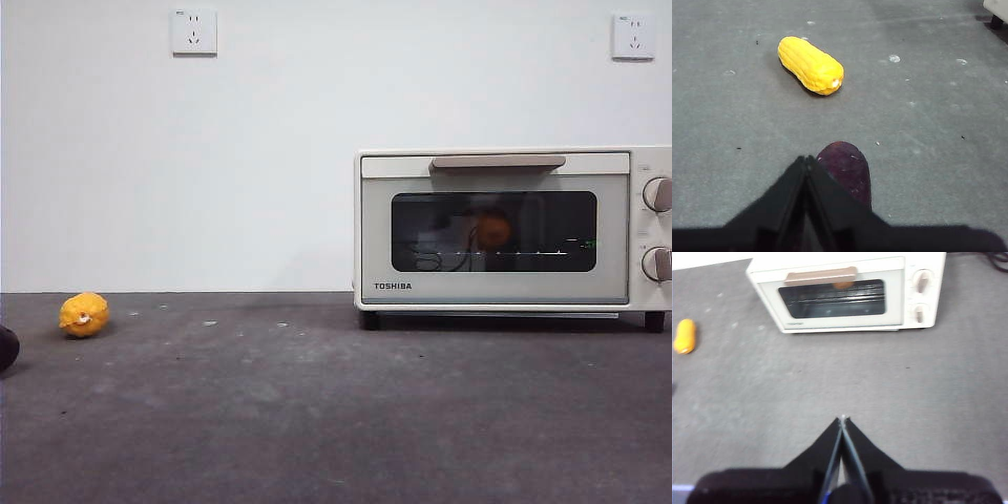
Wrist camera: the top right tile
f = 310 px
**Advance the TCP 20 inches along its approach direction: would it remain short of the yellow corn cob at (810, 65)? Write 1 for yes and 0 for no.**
0

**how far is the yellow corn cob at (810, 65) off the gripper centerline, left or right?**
right 0.2 inches

